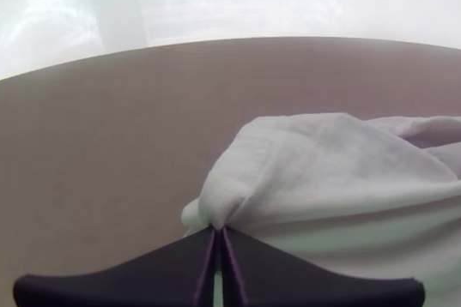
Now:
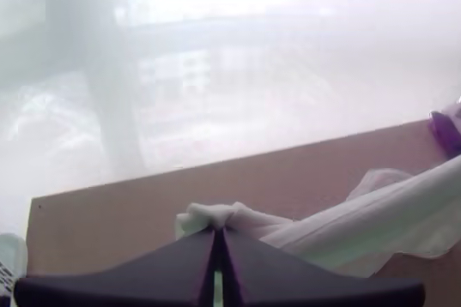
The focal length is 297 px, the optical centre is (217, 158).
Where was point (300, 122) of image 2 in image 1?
[364, 18]
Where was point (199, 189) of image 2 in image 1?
[242, 76]
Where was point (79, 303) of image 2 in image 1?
on the gripper
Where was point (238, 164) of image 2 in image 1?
[306, 46]
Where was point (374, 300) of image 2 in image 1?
on the gripper
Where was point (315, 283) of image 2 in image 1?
on the gripper
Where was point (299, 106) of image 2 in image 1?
out of view
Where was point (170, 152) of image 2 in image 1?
[184, 28]
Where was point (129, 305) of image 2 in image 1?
on the gripper
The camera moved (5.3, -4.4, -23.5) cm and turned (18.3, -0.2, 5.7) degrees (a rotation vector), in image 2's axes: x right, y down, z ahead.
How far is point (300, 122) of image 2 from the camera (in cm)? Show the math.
In image 1: (364, 18)
Lens distortion: too large to triangulate
Depth by eye ≈ 83.3 cm
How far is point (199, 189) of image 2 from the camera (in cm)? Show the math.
In image 1: (242, 76)
Lens distortion: small
Corrected for the turn = (242, 76) rotated by (-18.3, 0.2, -5.7) degrees = (239, 171)
Shift in x = 239 - 199 = 40 px
Pixels from centre = 239 - 217 = 22 px
Depth = (focal length × move right - pixels from centre × move ahead) / shift = (297 × 5.3 - 22 × (-23.5)) / 40 = (1574.1 - (-517)) / 40 = 2091.1 / 40 = 52.3 cm
